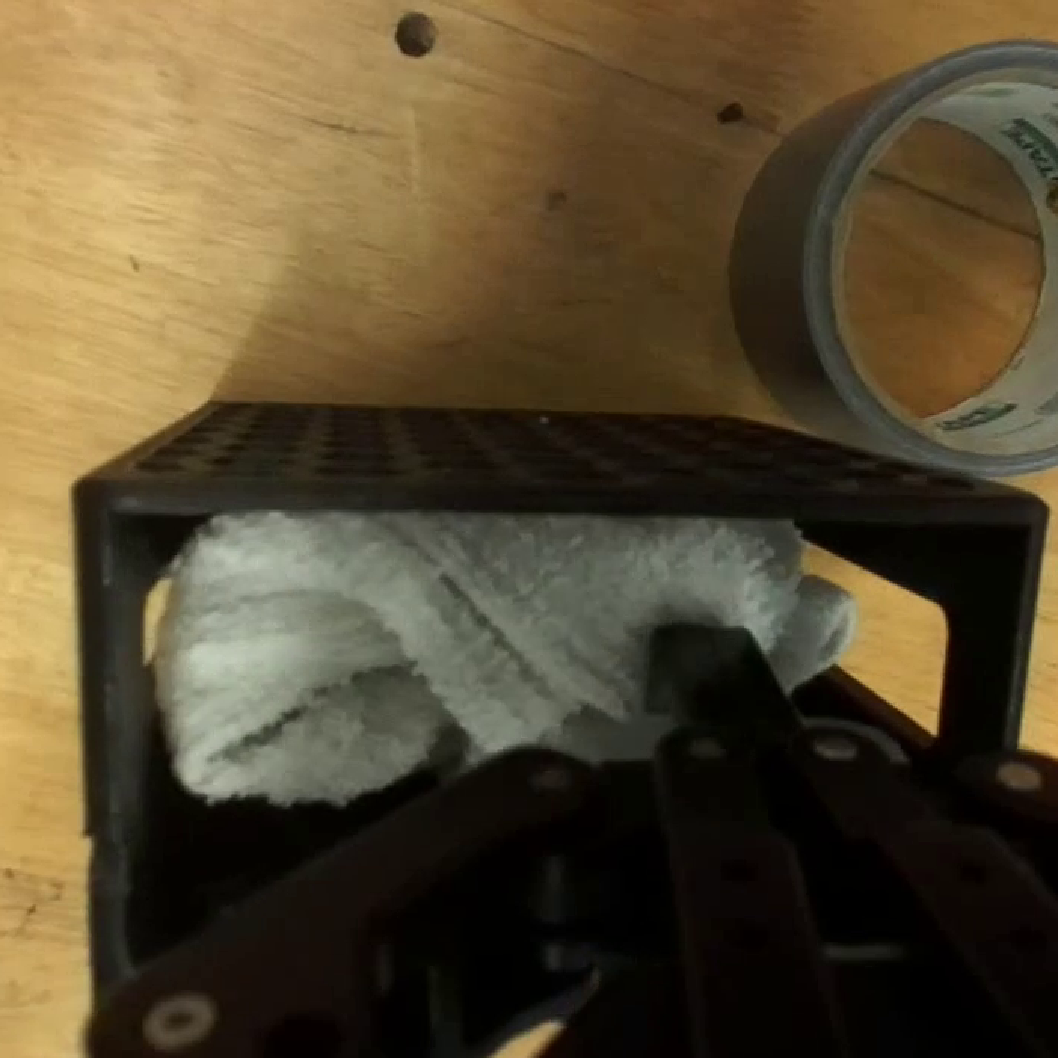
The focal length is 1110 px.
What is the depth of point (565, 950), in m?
0.123
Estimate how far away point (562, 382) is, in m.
0.277
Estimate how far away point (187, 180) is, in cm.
25.6
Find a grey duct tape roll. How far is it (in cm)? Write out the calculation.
Pixel: (1036, 95)
Opposite edges: (897, 77), (1052, 465)
Size in pixels = √((1052 - 897)² + (465 - 77)²) = 418 px
Physical size ≈ 9.1 cm
Depth = focal length × physical size / size in pixels = 1110 × 9.1 / 418 = 24.2 cm
